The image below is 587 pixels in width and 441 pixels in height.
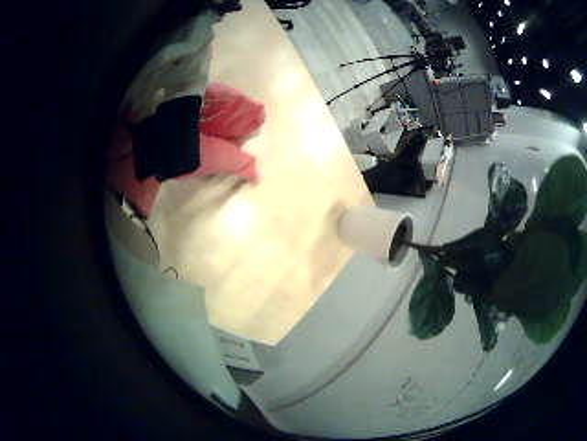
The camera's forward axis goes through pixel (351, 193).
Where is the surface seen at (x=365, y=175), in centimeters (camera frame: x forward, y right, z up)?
(155.4, 15.6, 21.3)

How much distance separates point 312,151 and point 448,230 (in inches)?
39.50

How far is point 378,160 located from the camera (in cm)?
111.1

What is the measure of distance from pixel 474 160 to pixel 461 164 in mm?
173

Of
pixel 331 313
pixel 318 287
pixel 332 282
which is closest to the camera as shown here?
pixel 318 287

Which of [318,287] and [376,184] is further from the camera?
[376,184]

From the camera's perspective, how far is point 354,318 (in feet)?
2.223

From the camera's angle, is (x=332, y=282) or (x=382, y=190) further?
(x=382, y=190)

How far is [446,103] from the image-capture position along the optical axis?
51.24 inches

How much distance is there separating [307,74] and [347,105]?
119.9 cm

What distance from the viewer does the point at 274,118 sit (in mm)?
300

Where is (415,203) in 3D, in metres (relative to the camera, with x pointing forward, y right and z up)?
(1.216, 0.591, -0.083)

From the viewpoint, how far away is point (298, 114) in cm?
34.3

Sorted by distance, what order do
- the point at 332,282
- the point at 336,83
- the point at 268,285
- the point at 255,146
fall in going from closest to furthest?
the point at 255,146
the point at 268,285
the point at 332,282
the point at 336,83

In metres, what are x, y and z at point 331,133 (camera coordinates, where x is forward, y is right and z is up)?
(0.425, -0.069, 0.199)

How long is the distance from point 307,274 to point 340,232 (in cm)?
18.8

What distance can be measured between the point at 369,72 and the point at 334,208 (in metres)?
2.090

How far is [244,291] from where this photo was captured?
0.894 ft

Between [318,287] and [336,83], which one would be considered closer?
[318,287]

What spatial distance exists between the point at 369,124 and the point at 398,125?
0.342 meters

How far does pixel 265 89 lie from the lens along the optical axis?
10.42 inches

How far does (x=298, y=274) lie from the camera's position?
1.283ft

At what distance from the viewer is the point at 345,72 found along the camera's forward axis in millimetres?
1287
